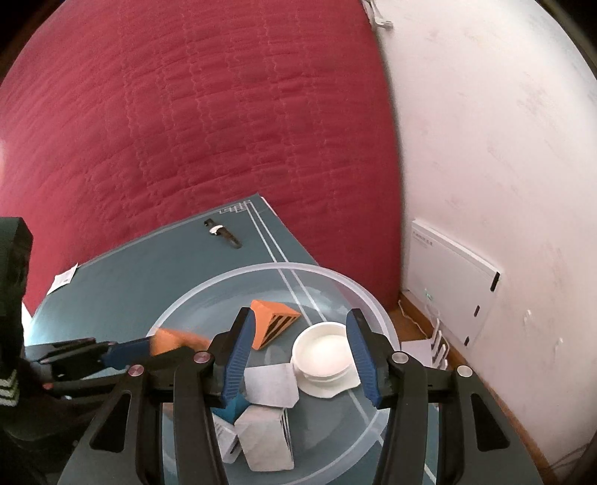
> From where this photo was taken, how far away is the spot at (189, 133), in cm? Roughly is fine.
49 cm
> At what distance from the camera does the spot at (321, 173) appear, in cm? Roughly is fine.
65 cm
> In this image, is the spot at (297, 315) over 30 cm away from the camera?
no
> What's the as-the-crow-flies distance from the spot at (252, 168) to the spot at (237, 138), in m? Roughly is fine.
0.09 m
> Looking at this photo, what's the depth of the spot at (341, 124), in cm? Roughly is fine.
60 cm
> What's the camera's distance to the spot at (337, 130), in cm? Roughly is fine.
60 cm
